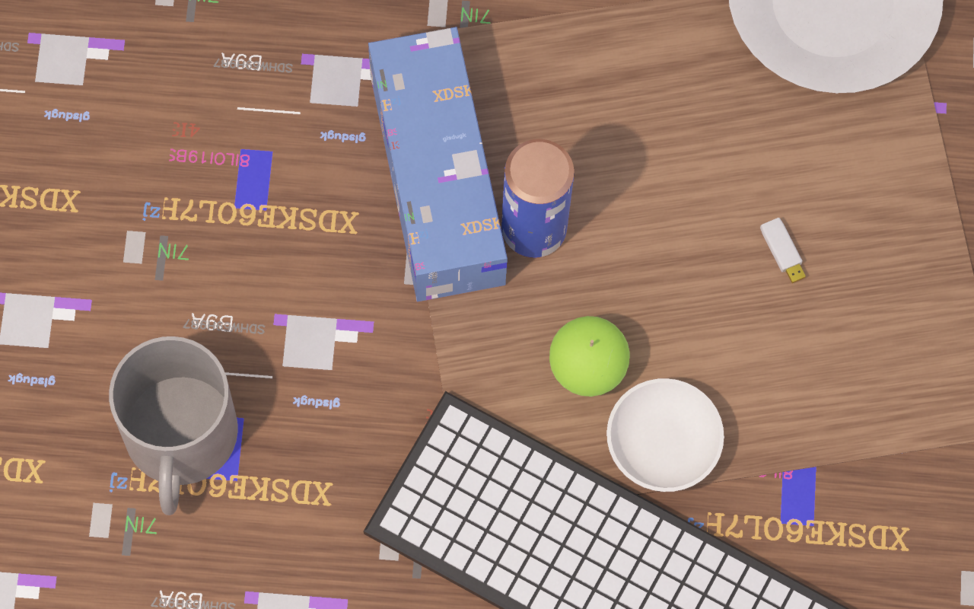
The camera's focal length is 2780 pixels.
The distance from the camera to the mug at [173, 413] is seven feet.
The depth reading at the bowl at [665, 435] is seven feet.
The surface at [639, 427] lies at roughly seven feet from the camera.
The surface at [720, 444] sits seven feet from the camera.
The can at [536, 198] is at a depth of seven feet.
